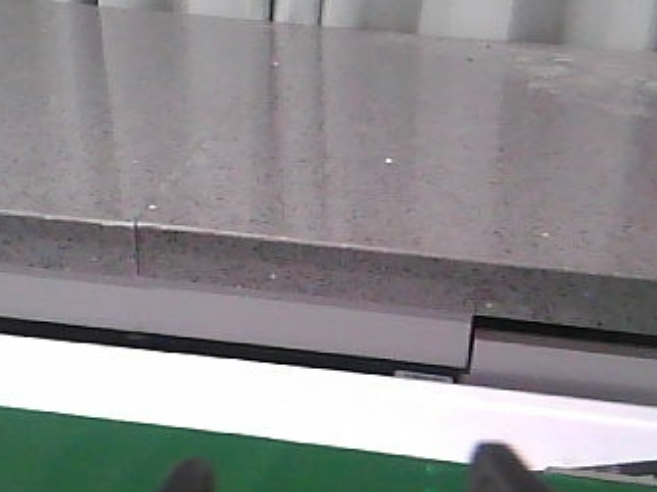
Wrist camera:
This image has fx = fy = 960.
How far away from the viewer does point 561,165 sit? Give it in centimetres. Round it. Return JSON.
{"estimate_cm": 74}
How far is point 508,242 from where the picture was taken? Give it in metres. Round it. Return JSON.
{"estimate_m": 0.61}
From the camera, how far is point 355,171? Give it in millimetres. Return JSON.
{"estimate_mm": 712}
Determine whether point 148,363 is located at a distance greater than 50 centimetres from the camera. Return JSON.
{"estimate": true}
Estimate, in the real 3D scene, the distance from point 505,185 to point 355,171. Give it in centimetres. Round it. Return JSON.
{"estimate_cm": 11}
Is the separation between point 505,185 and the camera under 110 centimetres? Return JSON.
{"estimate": true}
